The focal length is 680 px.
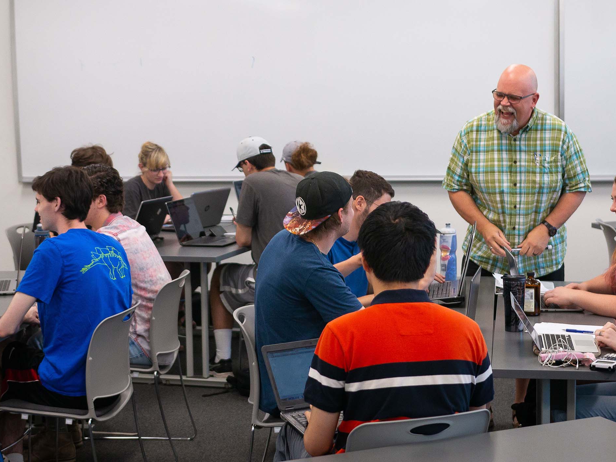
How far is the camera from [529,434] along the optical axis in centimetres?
135

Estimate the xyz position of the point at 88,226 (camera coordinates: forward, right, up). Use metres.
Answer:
(3.25, -1.03, 0.02)

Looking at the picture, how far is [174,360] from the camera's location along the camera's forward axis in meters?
3.28

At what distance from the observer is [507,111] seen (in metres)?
2.94

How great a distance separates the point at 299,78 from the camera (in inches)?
214

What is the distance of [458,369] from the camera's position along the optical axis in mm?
1389

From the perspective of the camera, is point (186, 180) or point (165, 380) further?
point (186, 180)

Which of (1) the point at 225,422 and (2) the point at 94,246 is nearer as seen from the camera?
(2) the point at 94,246

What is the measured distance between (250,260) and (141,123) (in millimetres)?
1468

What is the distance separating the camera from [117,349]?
8.22 feet

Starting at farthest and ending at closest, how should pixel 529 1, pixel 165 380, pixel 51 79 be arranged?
pixel 51 79 → pixel 529 1 → pixel 165 380

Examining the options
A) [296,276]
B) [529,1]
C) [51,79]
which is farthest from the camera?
[51,79]

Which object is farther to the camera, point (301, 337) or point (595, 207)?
point (595, 207)

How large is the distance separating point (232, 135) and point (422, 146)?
1553 mm

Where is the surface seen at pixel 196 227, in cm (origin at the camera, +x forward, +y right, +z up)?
(436, -71, 2)

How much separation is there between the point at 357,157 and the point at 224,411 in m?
2.50

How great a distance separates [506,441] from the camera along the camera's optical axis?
51.8 inches

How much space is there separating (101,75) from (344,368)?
5.03 meters

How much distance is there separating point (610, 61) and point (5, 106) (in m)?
4.98

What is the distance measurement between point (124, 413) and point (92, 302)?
1360mm

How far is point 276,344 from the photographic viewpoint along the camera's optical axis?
1.91 m

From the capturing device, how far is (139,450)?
3155mm

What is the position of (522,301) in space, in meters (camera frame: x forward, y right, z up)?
(2.25, 0.72, -0.24)
